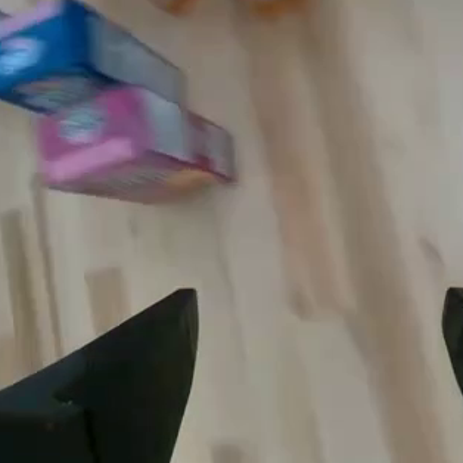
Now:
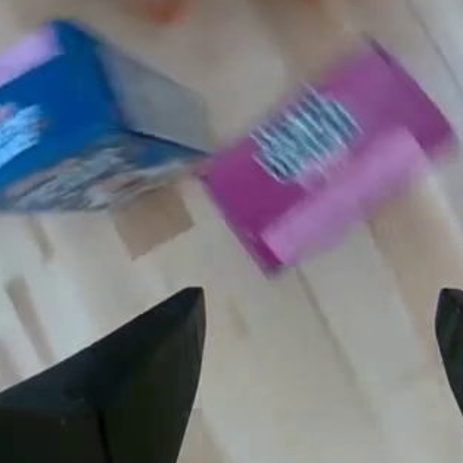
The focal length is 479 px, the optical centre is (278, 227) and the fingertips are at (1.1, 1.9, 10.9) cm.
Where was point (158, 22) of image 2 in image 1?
[172, 15]
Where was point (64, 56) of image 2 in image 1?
[61, 16]
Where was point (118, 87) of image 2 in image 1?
[95, 41]
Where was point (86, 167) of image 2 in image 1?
[70, 87]
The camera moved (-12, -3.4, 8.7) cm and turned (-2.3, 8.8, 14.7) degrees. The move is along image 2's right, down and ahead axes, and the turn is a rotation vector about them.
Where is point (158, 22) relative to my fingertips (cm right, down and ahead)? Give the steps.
In image 1: (172, 15)
Lens distortion: small
Corrected for the turn = (172, 15) rotated by (2.3, -8.8, -14.7) degrees = (31, 25)
Parallax in x = 31 - 158 = -127 px
Pixels from centre = 31 - 278 = -247 px
Depth = (focal length × move right - pixels from centre × move ahead) / parallax = (479 × (-12) - (-247) × 8.7) / (-127) = (-5748 - (-2148.9)) / (-127) = -3599.1 / (-127) = 28.3 cm
Right of the camera = (x - centre x) × depth / focal length = (158 - 278) × 28.3 / 479 = -7.1 cm
Down from the camera = (y - centre y) × depth / focal length = (22 - 227) × 28.3 / 479 = -12.1 cm
Offset = (right, down, depth) - fingertips = (-7.1, -12.1, 28.3) - (1.1, 1.9, 10.9) = (-8.2, -14.0, 17.4) cm
Between the fingers? no
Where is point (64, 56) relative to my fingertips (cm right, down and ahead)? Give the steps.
In image 1: (61, 16)
Lens distortion: small
Corrected for the turn = (61, 16) rotated by (2.3, -8.8, -14.7) degrees = (-96, 50)
Parallax in x = -96 - 64 = -160 px
Pixels from centre = -96 - 278 = -374 px
Depth = (focal length × move right - pixels from centre × move ahead) / parallax = (479 × (-12) - (-374) × 8.7) / (-160) = (-5748 - (-3253.8)) / (-160) = -2494.2 / (-160) = 15.6 cm
Right of the camera = (x - centre x) × depth / focal length = (64 - 278) × 15.6 / 479 = -7.0 cm
Down from the camera = (y - centre y) × depth / focal length = (56 - 227) × 15.6 / 479 = -5.6 cm
Offset = (right, down, depth) - fingertips = (-7.0, -5.6, 15.6) - (1.1, 1.9, 10.9) = (-8.1, -7.5, 4.7) cm
Between the fingers? no
